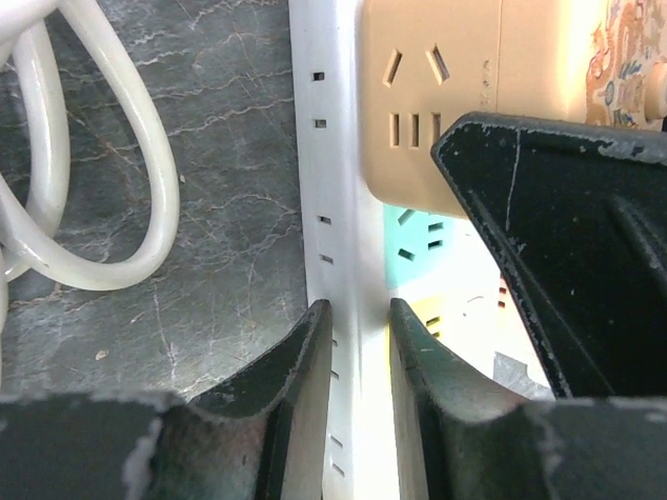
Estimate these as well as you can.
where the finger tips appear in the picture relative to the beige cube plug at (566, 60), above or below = below
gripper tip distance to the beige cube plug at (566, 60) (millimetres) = 96
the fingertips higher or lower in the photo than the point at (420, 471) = higher
